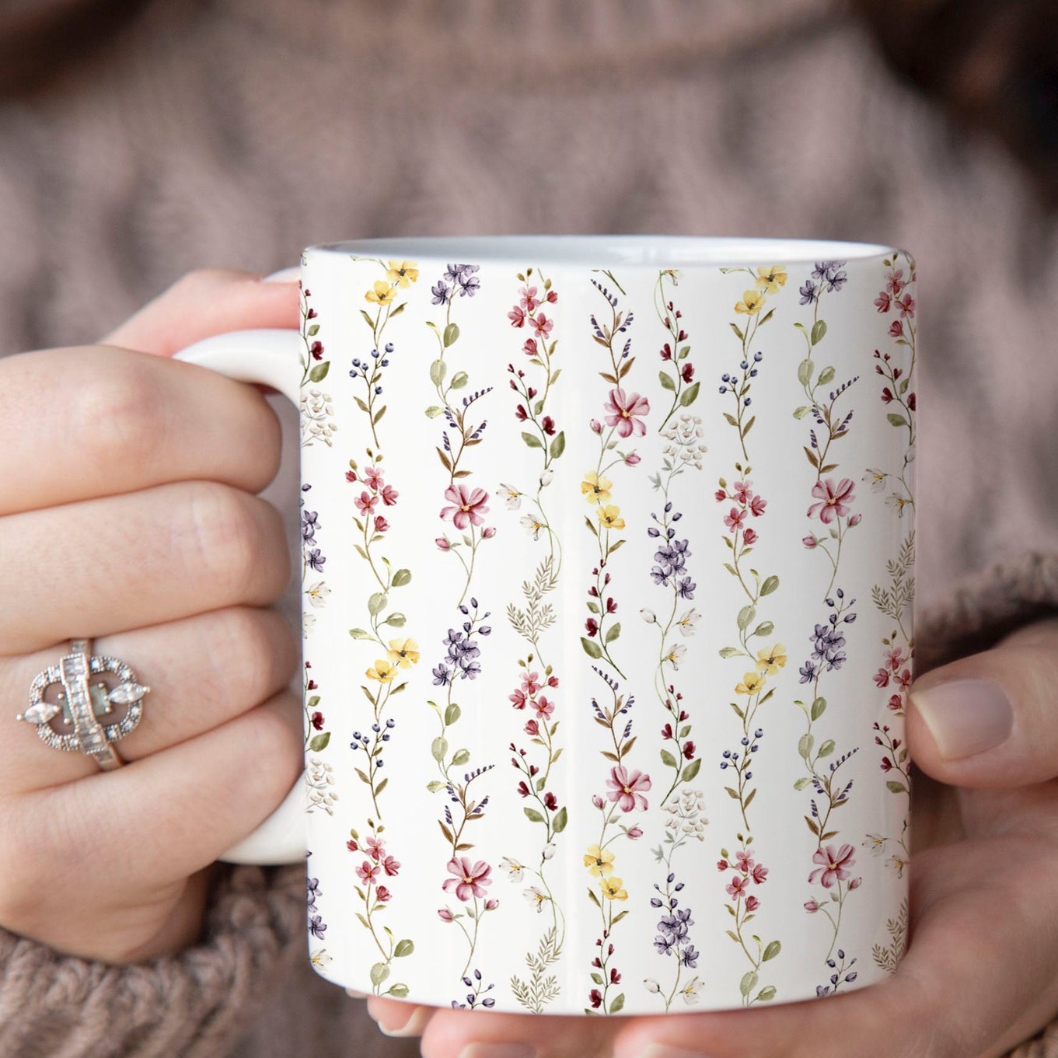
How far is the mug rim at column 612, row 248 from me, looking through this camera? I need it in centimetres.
The depth of the mug rim at column 612, row 248 is 29.4 centimetres.

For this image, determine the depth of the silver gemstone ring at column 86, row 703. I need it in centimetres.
The image puts the silver gemstone ring at column 86, row 703 at a depth of 27.8 centimetres.

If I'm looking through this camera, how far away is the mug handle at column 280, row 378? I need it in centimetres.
Looking through the camera, the mug handle at column 280, row 378 is about 27.6 centimetres away.

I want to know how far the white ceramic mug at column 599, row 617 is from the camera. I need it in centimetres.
Relative to the camera, the white ceramic mug at column 599, row 617 sits at a depth of 24.9 centimetres.

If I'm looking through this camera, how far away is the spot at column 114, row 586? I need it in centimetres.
From where the picture was taken, the spot at column 114, row 586 is about 27.4 centimetres away.

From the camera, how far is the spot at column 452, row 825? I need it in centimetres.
Looking through the camera, the spot at column 452, row 825 is about 25.4 centimetres away.

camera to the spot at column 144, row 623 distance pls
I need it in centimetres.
As far as I can tell, the spot at column 144, row 623 is 28.1 centimetres from the camera.

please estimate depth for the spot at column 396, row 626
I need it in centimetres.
The range from the camera to the spot at column 396, row 626 is 25.4 centimetres.

